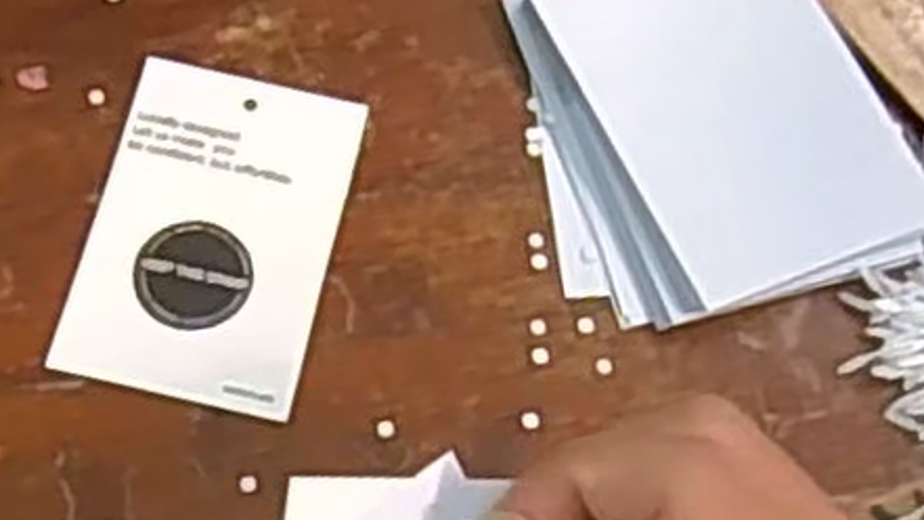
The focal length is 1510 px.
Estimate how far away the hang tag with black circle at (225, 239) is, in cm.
38.2
